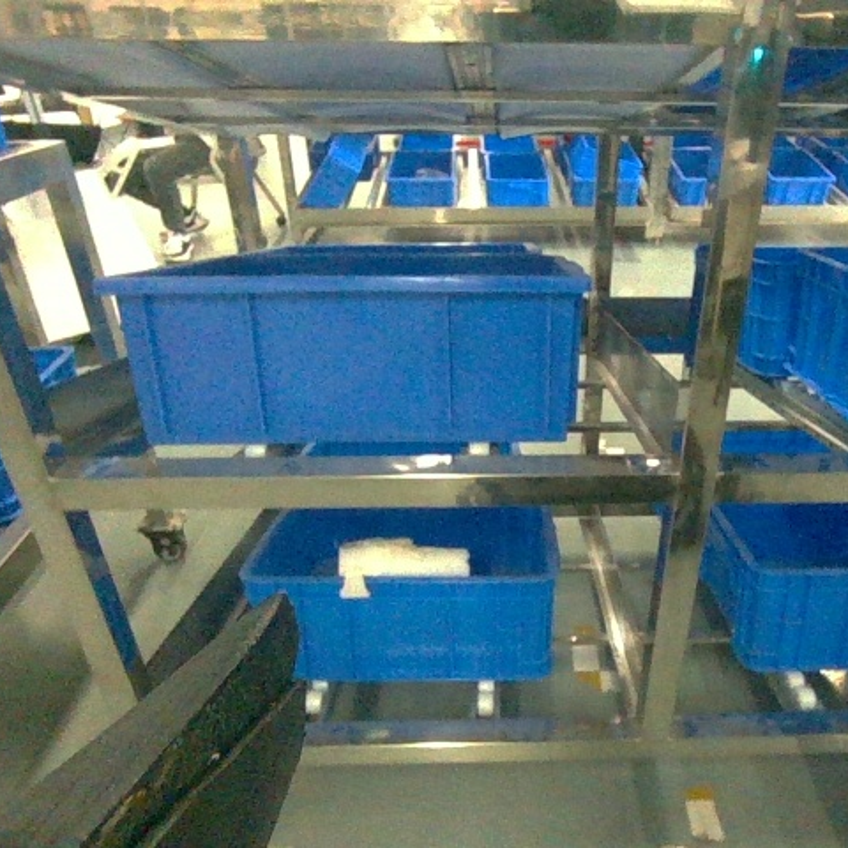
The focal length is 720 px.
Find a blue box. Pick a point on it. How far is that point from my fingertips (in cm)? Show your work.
Where the fingertips would meet: at (593, 603), depth ≈ 10.0 cm
Blue box: at (331, 345), depth ≈ 69.6 cm
Ahead = object depth − fingertip depth = 69.6 − 10.0 = 59.6 cm
Right of the fingertips ≈ -20.3 cm
Down from the fingertips ≈ -11.7 cm
Distance = √(ahead² + right² + down²) = √(59.6² + (-20.3)² + (-11.7)²) = 64.0 cm
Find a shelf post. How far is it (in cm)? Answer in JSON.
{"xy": [755, 53], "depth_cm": 53.3}
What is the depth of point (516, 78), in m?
0.696
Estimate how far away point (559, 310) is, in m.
0.689
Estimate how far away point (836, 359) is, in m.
0.850
